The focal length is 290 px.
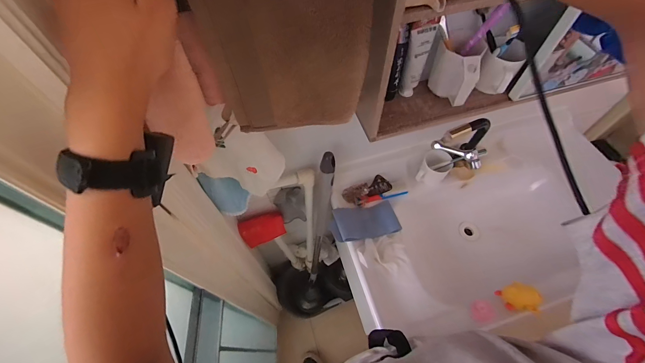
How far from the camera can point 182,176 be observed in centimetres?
46.1

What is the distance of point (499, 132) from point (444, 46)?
462 millimetres

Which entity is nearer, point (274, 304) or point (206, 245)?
point (206, 245)

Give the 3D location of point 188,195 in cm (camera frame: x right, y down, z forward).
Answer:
(-22.1, 2.3, 47.5)

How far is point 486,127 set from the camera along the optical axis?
0.709 m

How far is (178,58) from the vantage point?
26.0cm

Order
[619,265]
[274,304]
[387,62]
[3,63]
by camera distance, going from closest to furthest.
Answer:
1. [619,265]
2. [3,63]
3. [387,62]
4. [274,304]

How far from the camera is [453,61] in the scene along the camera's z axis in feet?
1.649

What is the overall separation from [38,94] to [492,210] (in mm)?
969

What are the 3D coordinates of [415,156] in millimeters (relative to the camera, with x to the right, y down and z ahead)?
(264, -72, 819)

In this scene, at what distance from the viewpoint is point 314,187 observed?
0.783 meters

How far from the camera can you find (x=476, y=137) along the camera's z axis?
2.489ft

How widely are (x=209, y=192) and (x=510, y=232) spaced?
2.709ft

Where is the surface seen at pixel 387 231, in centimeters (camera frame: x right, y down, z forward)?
(17.2, 13.3, 76.4)

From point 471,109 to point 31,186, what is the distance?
0.654 meters

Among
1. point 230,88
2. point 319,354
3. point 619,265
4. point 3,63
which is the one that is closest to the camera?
point 619,265

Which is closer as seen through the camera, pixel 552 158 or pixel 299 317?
pixel 552 158

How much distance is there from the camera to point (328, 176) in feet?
2.357

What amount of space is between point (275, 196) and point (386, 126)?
413 mm

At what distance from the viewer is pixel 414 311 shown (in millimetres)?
677

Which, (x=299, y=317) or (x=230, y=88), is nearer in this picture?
(x=230, y=88)

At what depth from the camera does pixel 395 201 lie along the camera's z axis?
816 mm

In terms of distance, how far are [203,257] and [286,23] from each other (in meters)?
0.435
